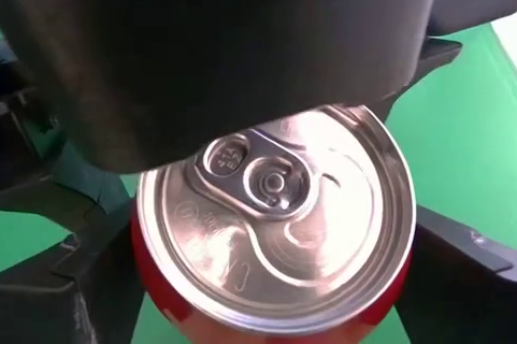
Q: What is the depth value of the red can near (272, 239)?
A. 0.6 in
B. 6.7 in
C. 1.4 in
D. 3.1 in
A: D
